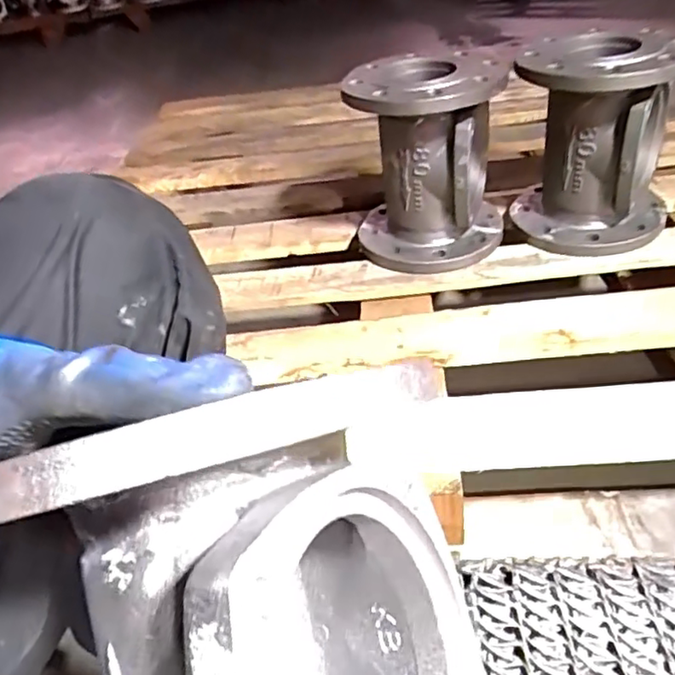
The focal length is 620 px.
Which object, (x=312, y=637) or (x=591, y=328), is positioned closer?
(x=312, y=637)

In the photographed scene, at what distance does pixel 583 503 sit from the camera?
0.660 m

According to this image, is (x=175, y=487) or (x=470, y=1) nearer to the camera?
(x=175, y=487)

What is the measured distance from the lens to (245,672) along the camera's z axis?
154 mm

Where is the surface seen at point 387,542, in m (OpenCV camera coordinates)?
(0.022, 0.090, 0.273)

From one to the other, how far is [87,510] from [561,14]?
202.7cm

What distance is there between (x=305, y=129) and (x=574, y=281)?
2.552 ft

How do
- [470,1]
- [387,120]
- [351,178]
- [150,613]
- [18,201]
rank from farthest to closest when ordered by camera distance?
1. [470,1]
2. [351,178]
3. [387,120]
4. [18,201]
5. [150,613]

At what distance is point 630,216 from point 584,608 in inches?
21.34

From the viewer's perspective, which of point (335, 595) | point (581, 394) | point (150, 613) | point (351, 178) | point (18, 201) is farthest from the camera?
point (351, 178)

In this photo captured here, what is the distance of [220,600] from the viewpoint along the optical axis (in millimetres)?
159

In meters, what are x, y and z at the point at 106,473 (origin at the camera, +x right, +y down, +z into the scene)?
(-0.061, 0.036, 0.163)

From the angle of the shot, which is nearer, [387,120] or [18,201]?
[18,201]

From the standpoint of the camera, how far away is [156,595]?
0.666 feet

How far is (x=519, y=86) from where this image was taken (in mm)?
1149

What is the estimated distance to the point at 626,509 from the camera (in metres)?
0.651

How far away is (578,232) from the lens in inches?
30.73

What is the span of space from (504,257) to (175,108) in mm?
1025

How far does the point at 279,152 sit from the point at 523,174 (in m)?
0.484

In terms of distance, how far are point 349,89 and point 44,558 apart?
58.8 cm

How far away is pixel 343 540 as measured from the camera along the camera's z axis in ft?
0.947

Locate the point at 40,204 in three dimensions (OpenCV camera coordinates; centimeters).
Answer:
(-15.3, -6.8, 31.9)

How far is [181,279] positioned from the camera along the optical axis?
0.334 meters
